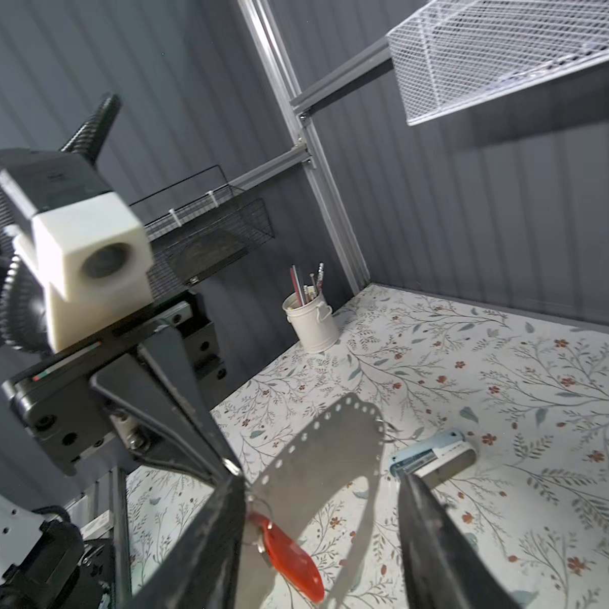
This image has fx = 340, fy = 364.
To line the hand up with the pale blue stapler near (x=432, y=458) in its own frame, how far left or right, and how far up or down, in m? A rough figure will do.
right: 0.14 m; down: 0.27 m

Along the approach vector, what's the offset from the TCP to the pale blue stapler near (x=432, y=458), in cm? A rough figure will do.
23 cm

